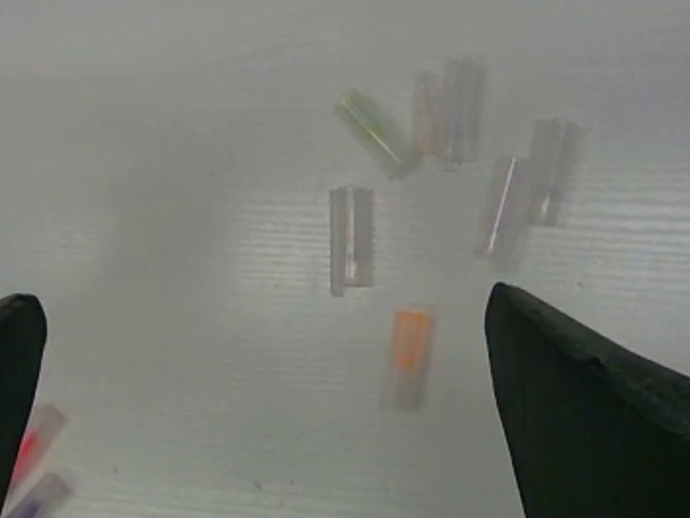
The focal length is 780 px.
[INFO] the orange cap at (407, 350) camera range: 0.309 m
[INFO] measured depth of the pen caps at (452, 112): 0.311 m
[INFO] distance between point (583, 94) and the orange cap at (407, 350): 0.120 m
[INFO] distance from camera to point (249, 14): 0.335 m
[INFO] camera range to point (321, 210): 0.321 m
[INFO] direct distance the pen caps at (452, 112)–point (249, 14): 0.102 m
